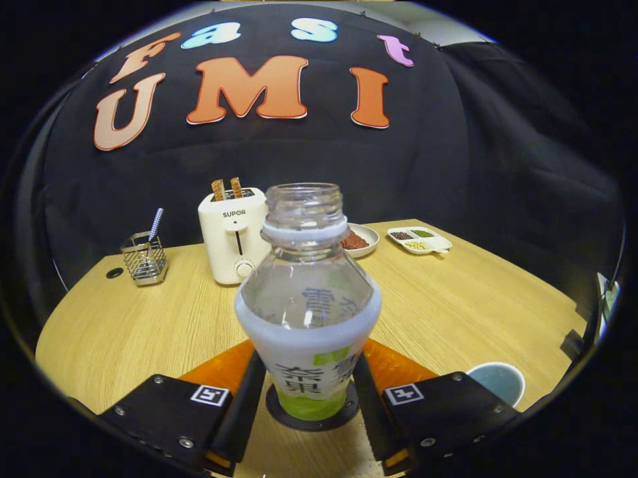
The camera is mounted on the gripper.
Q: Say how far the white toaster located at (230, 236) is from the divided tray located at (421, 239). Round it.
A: 46 cm
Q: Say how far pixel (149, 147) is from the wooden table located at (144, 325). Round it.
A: 52 cm
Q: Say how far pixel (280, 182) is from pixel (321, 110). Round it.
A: 29 cm
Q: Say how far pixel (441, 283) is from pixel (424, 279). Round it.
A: 4 cm
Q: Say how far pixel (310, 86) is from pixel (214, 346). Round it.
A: 75 cm
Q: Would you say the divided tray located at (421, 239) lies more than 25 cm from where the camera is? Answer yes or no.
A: yes
